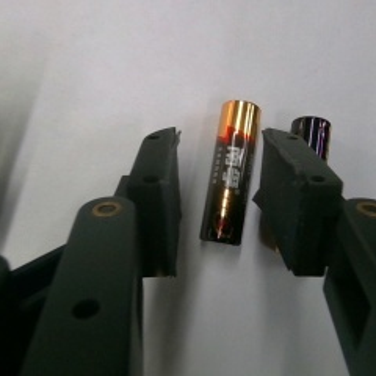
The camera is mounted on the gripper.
(1) width of the black-and-copper battery seen at column 229, row 171?
Solution: 0.013 m
(2) Give the true size of the black-and-copper battery seen at column 229, row 171 along its longest axis.
Solution: Looks like 0.049 m.
(3) How far is the black-and-copper battery seen at column 229, row 171 from me, looking through this camera?
Solution: The camera is 0.113 m from the black-and-copper battery seen at column 229, row 171.
